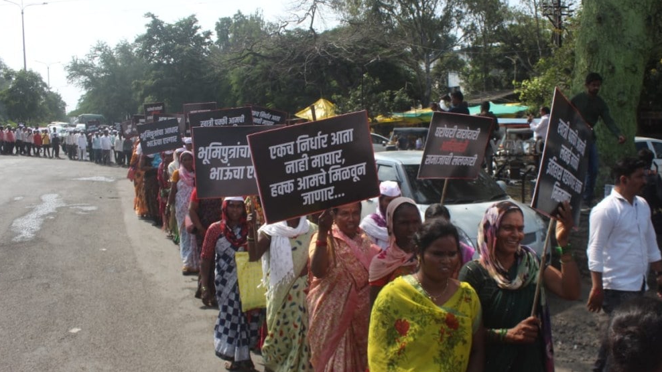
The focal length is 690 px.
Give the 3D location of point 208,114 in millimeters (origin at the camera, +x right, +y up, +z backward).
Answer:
(-1690, 990, -9497)

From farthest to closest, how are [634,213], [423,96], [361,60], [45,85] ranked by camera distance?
[45,85] → [423,96] → [361,60] → [634,213]

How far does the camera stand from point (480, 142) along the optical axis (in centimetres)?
628

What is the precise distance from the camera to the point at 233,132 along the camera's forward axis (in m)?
5.63

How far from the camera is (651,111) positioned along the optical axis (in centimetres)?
2497

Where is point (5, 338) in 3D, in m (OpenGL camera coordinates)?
(-3.07, -1.44, -6.52)

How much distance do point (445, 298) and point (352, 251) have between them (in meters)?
1.35

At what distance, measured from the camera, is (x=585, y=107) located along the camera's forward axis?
837cm

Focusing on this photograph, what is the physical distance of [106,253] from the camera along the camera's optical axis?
1062 cm

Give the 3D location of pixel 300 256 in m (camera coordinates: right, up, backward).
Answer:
(-0.22, -0.52, -5.06)

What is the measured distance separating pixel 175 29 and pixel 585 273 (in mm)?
49212

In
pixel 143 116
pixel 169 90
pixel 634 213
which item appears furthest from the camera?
pixel 169 90

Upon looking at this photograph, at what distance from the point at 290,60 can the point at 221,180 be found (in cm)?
2601

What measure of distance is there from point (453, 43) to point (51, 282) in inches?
1522

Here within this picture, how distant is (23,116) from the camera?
5868cm

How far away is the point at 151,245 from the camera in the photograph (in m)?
11.4

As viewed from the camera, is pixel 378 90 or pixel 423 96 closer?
pixel 378 90

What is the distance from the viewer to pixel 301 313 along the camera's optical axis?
16.6 feet

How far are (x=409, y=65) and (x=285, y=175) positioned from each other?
31.1 m

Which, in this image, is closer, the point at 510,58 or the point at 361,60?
the point at 361,60

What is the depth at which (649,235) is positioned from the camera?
4.94 m

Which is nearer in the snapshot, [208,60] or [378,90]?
[378,90]

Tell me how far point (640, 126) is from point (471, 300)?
25.7 m
